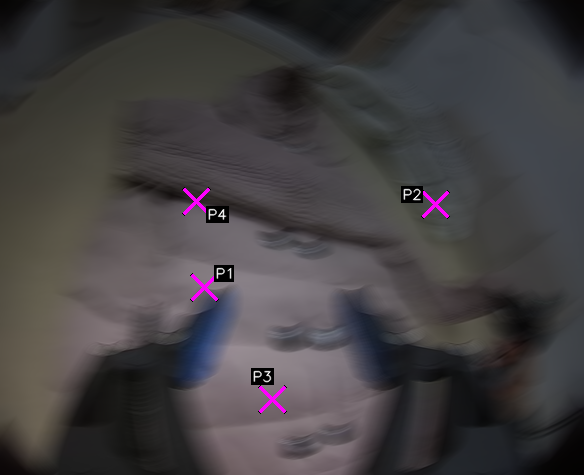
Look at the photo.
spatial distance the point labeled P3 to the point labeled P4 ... 0.183 m
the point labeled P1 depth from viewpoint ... 0.161 m
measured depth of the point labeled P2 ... 0.663 m
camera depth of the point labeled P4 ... 0.197 m
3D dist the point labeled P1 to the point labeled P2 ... 0.783 m
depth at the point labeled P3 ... 0.141 m
